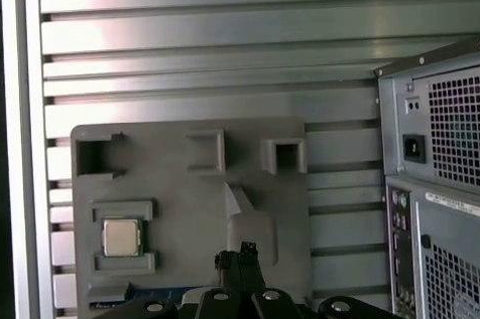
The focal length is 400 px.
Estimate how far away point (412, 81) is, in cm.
34.3
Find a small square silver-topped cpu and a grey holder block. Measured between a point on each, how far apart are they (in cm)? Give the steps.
Small square silver-topped cpu: pixel (121, 232), depth ≈ 35.6 cm
Grey holder block: pixel (282, 154), depth ≈ 37.0 cm
Offset in the image plane ≈ 16.2 cm
Depth offset = 37.0 - 35.6 = 1.4 cm
Straight-line distance = √(offset in the image plane² + depth offset²) = √(16.2² + 1.4²) = 16.3 cm
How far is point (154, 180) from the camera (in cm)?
37.2
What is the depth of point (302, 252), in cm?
37.4
